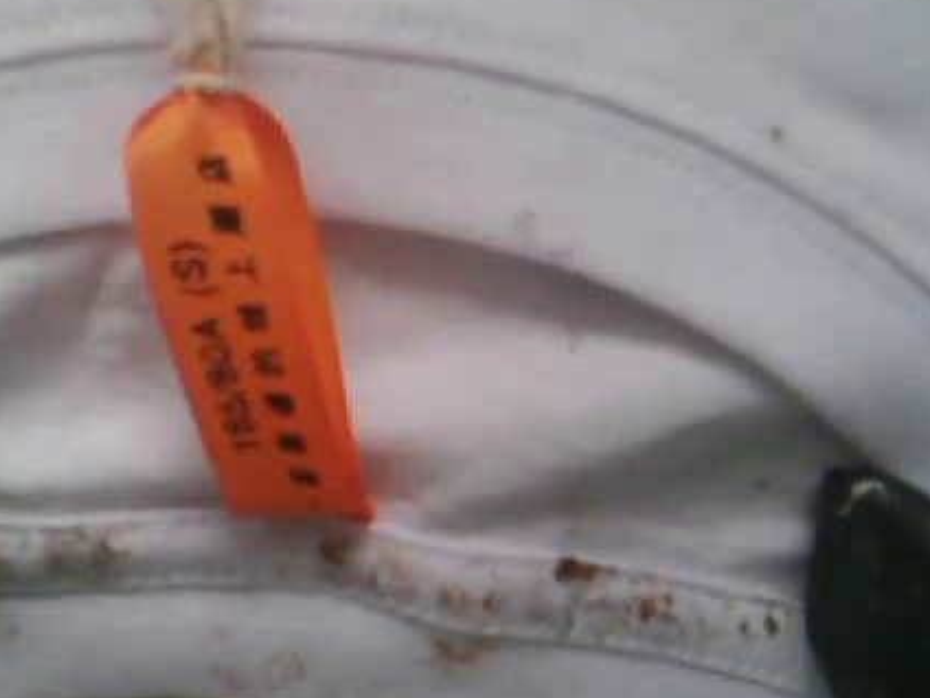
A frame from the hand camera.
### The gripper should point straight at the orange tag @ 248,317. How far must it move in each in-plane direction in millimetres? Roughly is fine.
13 mm left / 32 mm up.

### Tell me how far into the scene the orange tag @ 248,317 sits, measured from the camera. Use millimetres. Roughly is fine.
103 mm.

